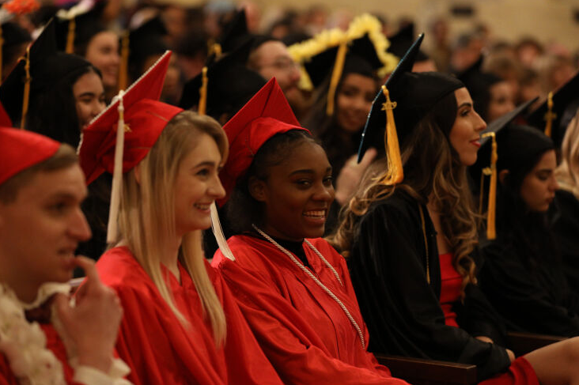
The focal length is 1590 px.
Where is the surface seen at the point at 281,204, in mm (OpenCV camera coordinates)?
(-31, 44, 5869)

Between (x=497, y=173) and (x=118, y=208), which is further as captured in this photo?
(x=497, y=173)

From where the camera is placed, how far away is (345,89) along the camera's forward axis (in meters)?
10.4

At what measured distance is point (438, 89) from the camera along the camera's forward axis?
22.9 feet

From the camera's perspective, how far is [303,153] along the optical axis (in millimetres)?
5837

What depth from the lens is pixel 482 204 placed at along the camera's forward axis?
8394 millimetres

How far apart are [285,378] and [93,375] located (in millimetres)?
1621

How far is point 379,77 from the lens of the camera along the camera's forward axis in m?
11.2

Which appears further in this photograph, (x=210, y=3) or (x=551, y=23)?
(x=551, y=23)

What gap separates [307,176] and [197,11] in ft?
39.5

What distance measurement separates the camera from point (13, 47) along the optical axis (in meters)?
8.86

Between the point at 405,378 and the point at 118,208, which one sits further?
the point at 405,378

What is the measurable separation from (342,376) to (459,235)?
6.34 feet

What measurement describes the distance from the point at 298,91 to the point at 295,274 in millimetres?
5494

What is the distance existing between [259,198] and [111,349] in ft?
6.65

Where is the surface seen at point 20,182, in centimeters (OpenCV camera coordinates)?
(-65, -2, 383)

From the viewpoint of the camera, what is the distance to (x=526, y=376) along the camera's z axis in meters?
6.73

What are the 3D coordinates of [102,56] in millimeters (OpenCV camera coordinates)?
(-1219, -887, 10342)

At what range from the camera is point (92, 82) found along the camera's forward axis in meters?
7.74

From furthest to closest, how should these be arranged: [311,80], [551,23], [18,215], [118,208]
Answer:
[551,23] > [311,80] > [118,208] > [18,215]

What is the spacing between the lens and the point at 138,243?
4.79 m

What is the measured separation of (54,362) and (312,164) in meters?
2.12

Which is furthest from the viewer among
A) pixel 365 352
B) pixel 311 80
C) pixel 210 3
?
pixel 210 3
